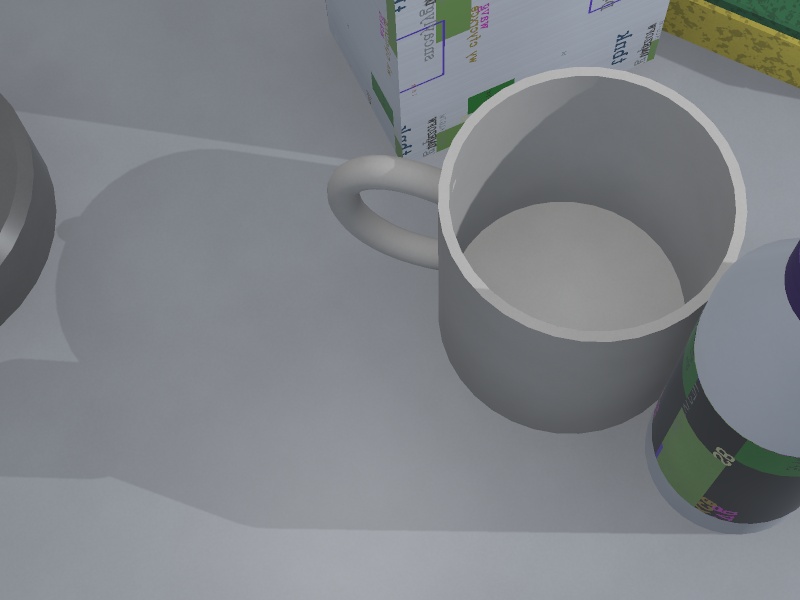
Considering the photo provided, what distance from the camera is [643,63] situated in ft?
1.533

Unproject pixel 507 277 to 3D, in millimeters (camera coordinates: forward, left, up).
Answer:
(432, -36, 7)

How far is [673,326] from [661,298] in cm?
8.7

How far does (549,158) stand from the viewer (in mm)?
413

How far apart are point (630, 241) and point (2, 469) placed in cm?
21.8

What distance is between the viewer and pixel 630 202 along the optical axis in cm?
42.8

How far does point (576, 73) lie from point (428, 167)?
0.050 meters

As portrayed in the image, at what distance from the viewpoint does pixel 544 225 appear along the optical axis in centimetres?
43.9

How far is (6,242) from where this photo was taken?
1.346ft

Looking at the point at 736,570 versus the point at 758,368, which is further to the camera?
the point at 736,570

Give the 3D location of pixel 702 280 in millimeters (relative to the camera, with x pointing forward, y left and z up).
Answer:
(397, -92, 6)

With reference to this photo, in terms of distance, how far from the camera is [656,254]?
0.434m

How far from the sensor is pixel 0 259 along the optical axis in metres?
0.409

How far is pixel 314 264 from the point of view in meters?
0.440

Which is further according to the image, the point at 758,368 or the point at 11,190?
the point at 11,190

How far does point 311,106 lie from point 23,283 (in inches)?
4.63
